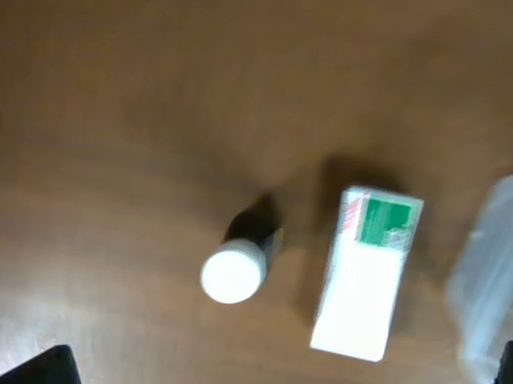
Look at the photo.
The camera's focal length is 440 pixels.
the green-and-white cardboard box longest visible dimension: 12.1 cm
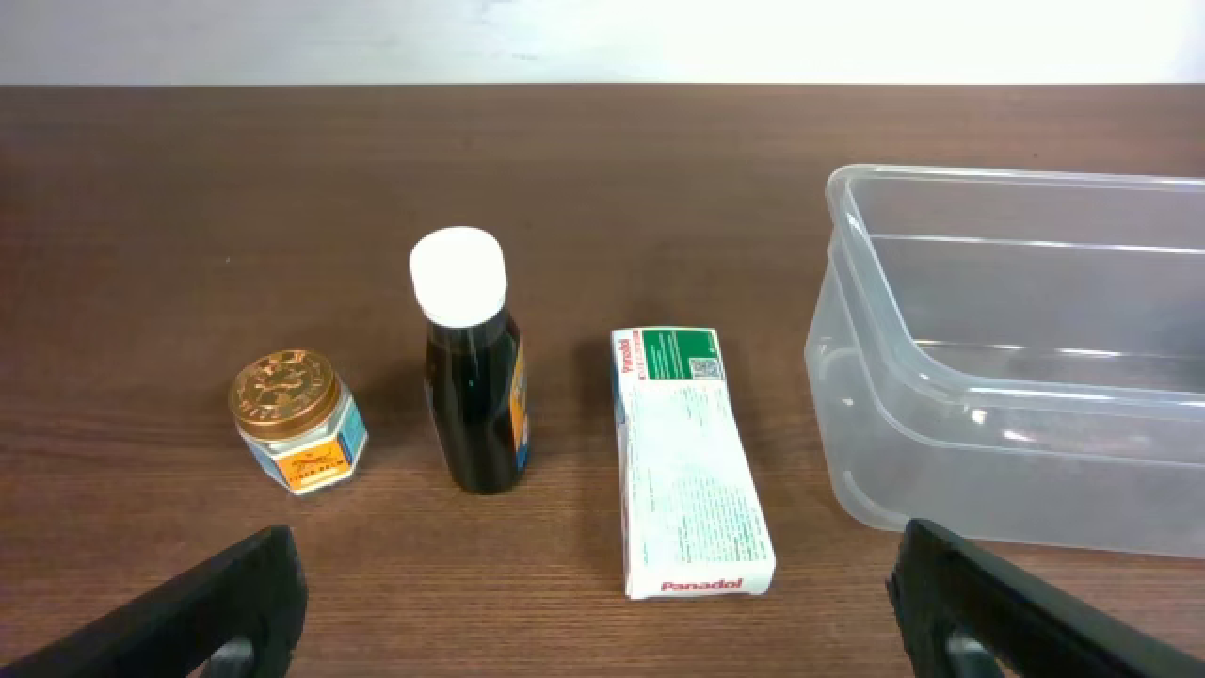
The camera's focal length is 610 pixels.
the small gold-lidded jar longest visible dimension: 5.8 cm
